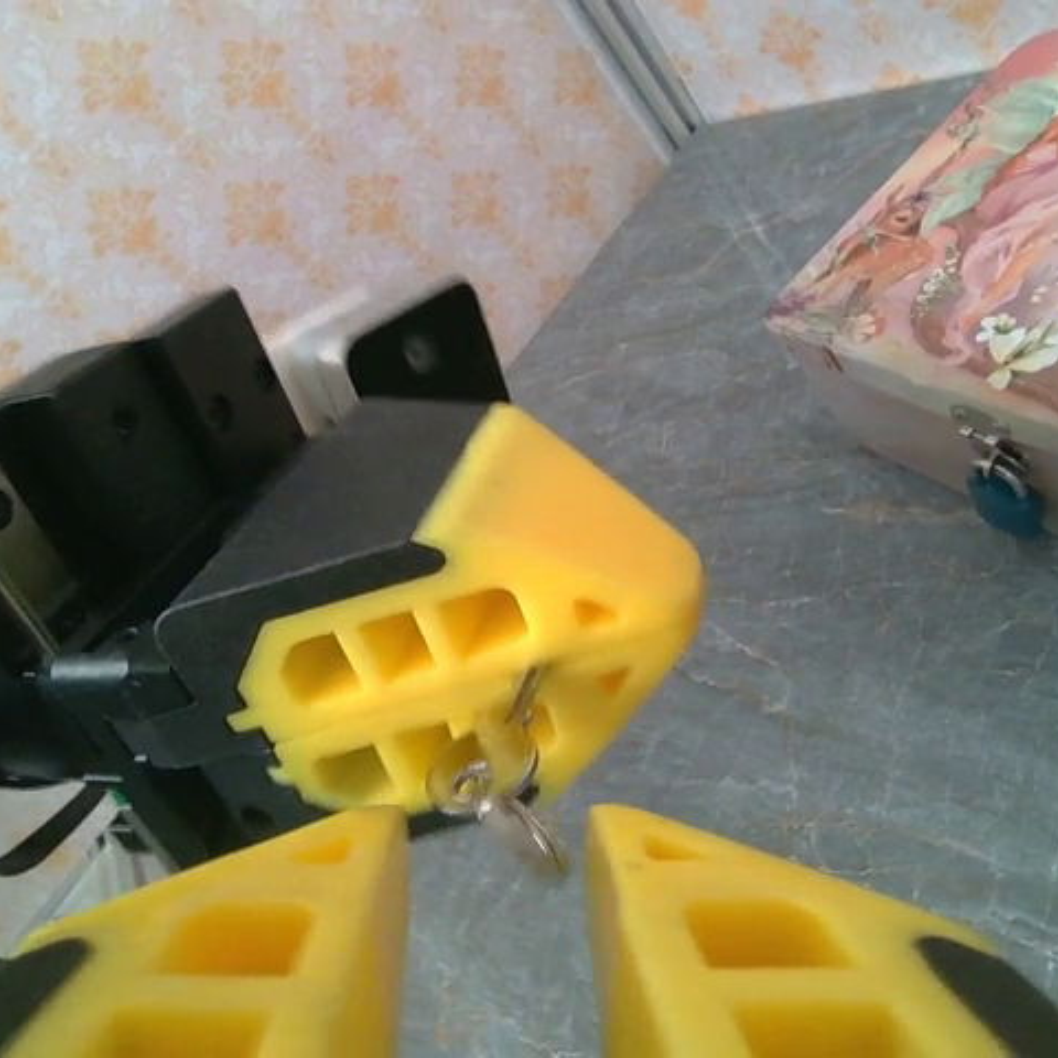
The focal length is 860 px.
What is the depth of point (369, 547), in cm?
10.6
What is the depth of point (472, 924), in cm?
40.5
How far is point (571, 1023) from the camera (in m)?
0.344
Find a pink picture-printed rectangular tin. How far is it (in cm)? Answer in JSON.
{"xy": [1008, 281], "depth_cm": 30.5}
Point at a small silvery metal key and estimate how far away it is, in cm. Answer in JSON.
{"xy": [466, 787], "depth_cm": 12.3}
